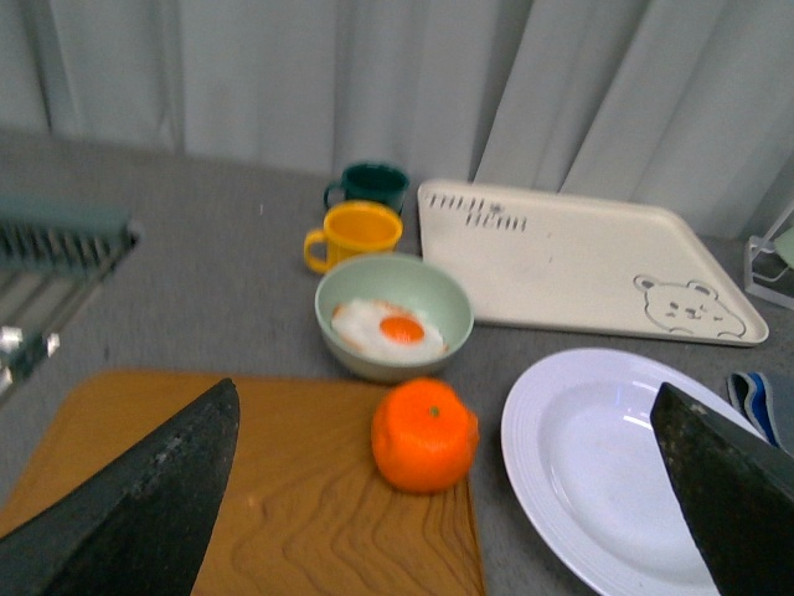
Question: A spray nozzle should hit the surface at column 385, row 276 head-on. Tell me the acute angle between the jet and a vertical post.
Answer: 63 degrees

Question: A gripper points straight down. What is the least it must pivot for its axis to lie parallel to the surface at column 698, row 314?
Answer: 88 degrees

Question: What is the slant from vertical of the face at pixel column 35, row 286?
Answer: 85 degrees

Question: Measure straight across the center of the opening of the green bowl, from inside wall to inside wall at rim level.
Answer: 12.0 cm

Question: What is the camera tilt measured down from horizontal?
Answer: 39 degrees

